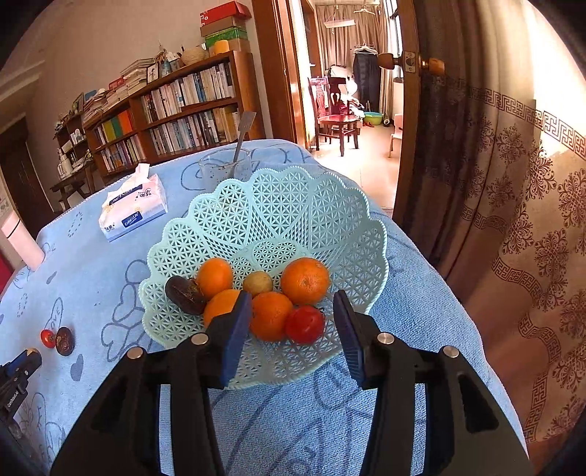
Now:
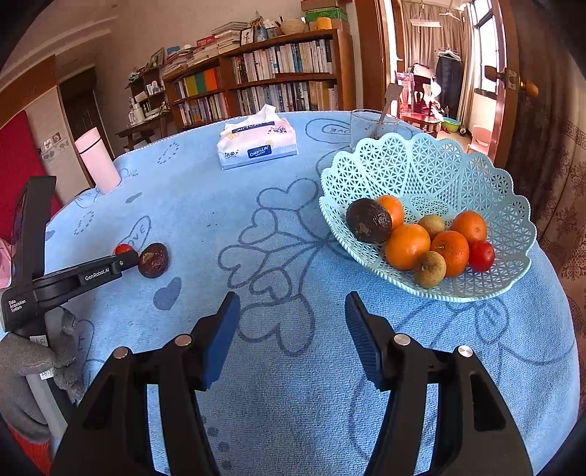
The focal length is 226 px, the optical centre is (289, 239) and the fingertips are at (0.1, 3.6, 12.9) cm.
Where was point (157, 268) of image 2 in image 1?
[66, 348]
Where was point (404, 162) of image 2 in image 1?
[246, 207]
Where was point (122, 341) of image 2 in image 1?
[60, 408]
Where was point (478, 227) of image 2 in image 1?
[308, 280]
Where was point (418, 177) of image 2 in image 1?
[263, 219]
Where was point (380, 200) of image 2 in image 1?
[202, 268]
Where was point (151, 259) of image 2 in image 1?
[61, 342]
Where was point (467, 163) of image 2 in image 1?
[316, 190]
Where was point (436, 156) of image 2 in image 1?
[280, 190]
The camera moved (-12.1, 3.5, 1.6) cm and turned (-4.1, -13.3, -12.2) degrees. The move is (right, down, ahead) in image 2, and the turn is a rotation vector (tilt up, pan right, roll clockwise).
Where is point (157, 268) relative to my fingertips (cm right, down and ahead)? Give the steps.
Same point in image 1: (66, 348)
Lens distortion: too large to triangulate
Depth: about 19.4 cm
Right of the camera: about -13.1 cm
Down from the camera: about 2.8 cm
From the fingertips = (right, down, depth) - fingertips = (-13.1, 2.8, 19.4) - (0.1, 3.6, 12.9) = (-13.2, -0.8, 6.5) cm
Between the fingers? no
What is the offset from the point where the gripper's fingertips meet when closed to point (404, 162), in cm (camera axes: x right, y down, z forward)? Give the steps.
Same point in image 1: (246, 207)
Lens distortion: too large to triangulate
Depth: about 24.0 cm
Right of the camera: about 14.1 cm
Down from the camera: about -9.5 cm
From the fingertips = (right, down, depth) - fingertips = (14.1, -9.5, 24.0) - (0.1, 3.6, 12.9) = (14.0, -13.1, 11.1) cm
Between the fingers? no
